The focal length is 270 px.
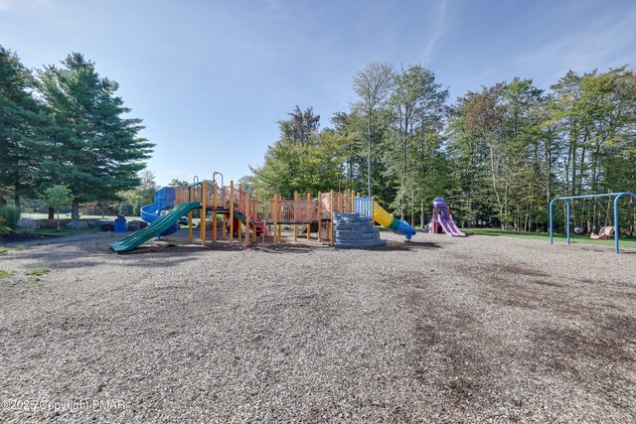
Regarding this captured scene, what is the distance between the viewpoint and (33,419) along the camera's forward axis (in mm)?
1844

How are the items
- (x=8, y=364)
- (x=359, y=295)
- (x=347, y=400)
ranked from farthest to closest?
(x=359, y=295) → (x=8, y=364) → (x=347, y=400)

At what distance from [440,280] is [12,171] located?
88.8 feet

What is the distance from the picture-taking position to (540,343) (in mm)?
3014

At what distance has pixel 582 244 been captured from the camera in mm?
12578

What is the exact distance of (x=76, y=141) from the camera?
19078 mm

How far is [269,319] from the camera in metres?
3.65

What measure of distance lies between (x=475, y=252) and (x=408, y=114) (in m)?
17.1

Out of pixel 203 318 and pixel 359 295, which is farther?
pixel 359 295

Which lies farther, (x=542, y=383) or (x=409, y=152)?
(x=409, y=152)

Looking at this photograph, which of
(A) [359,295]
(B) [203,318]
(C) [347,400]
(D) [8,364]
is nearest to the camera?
(C) [347,400]

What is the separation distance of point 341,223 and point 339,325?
26.0 ft

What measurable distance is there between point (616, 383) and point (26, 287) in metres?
8.34

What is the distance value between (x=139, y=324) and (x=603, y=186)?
29.0 metres

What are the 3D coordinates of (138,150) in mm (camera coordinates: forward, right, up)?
(22922, -15201, 5221)

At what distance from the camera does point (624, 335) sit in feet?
10.6

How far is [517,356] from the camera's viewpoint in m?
2.72

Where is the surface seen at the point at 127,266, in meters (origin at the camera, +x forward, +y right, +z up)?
(6.93, -4.87, -1.40)

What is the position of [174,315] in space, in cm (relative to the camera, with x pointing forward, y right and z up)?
(377, -200, -144)

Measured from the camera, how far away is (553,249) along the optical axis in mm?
10789

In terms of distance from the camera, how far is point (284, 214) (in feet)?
40.4

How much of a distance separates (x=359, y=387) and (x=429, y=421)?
561mm
